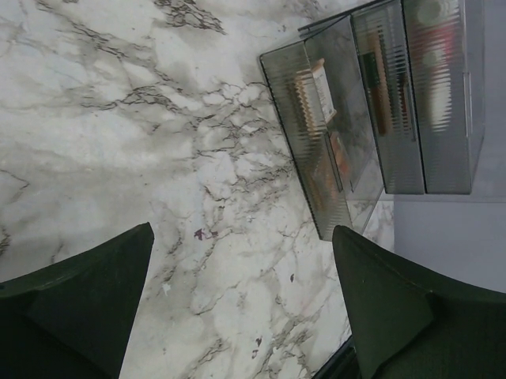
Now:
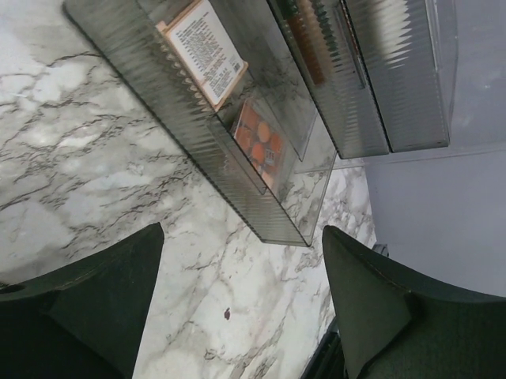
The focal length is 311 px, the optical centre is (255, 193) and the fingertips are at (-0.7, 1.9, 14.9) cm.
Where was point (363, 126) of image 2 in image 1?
[407, 170]
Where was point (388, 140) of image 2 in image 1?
[425, 183]
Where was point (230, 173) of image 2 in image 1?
[316, 175]
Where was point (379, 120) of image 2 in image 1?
[421, 166]
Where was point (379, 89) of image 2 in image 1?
[424, 144]
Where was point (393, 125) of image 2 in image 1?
[430, 172]
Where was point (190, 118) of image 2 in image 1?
[299, 133]
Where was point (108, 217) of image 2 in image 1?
[252, 177]
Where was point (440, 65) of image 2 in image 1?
[470, 134]
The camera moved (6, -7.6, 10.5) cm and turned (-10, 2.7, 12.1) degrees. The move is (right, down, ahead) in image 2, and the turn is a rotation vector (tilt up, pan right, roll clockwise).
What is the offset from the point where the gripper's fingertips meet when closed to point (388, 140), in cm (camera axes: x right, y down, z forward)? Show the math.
Same point in image 1: (425, 183)
Lens distortion: small
With the camera's turn undone = (425, 183) rotated by (10, -2.7, -12.1) degrees = (400, 95)
Disparity in y = 95 − 140 = -45 px
Pixels from centre = 95 − 193 = -98 px
Depth = (focal length × move down − pixels from centre × move ahead) / disparity = (311 × (-7.6) − (-98) × 10.5) / (-45) = (-2363.6 − (-1029)) / (-45) = -1334.6 / (-45) = 29.7 cm
Right of the camera = (x − centre x) × depth / focal length = (388 − 255) × 29.7 / 311 = 12.7 cm
Down from the camera = (y − centre y) × depth / focal length = (140 − 193) × 29.7 / 311 = -5.1 cm
Offset = (right, down, depth) − fingertips = (12.7, -5.1, 29.7) − (-0.7, 1.9, 14.9) = (13.4, -7.0, 14.8) cm
Would closing now pinch that exact spot? no
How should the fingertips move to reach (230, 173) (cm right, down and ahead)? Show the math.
Same point in image 1: (316, 175)
Lens distortion: small
With the camera's turn undone = (316, 175) rotated by (10, -2.7, -12.1) degrees = (292, 109)
Disparity in y = 109 − 173 = -64 px
Pixels from centre = 109 − 193 = -84 px
Depth = (focal length × move down − pixels from centre × move ahead) / disparity = (311 × (-7.6) − (-84) × 10.5) / (-64) = (-2363.6 − (-882)) / (-64) = -1481.6 / (-64) = 23.1 cm
Right of the camera = (x − centre x) × depth / focal length = (230 − 255) × 23.1 / 311 = -1.9 cm
Down from the camera = (y − centre y) × depth / focal length = (173 − 193) × 23.1 / 311 = -1.5 cm
Offset = (right, down, depth) − fingertips = (-1.9, -1.5, 23.1) − (-0.7, 1.9, 14.9) = (-1.2, -3.4, 8.2) cm
Would closing now pinch that exact spot? no
